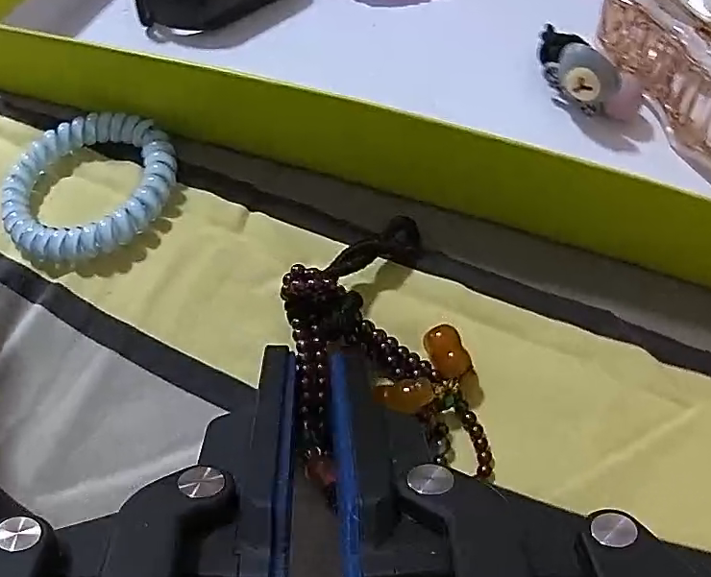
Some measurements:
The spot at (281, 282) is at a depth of 0.145 m.
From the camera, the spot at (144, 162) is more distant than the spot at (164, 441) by 0.033 m.
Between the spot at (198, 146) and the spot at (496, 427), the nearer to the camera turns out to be the spot at (496, 427).
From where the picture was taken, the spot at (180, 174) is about 0.161 m away.
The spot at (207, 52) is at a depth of 0.187 m.
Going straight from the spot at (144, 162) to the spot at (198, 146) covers 0.018 m.
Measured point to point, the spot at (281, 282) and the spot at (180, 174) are 0.047 m apart.
